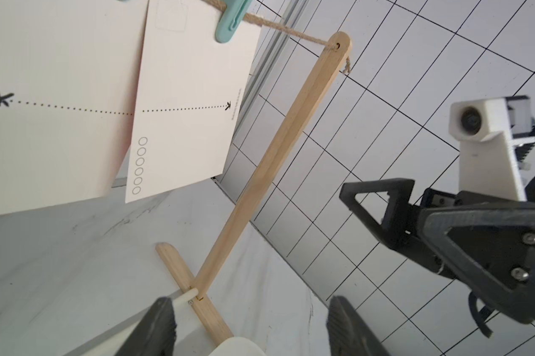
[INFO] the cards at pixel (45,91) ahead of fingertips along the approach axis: 7.7 centimeters
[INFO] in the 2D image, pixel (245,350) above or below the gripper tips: below
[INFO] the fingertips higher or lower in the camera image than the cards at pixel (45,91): lower
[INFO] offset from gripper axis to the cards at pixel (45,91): left by 9.8 centimeters / up by 4.7 centimeters
